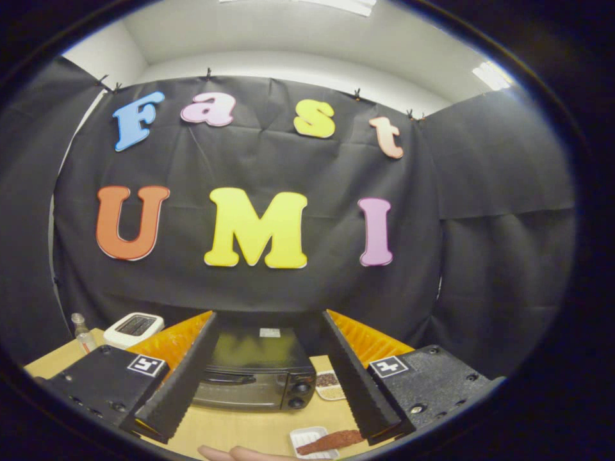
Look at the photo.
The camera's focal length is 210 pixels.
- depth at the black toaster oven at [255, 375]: 251 mm
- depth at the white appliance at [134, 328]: 329 mm
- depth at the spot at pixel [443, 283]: 828 mm
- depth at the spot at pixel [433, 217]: 885 mm
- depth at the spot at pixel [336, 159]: 802 mm
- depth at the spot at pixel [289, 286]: 671 mm
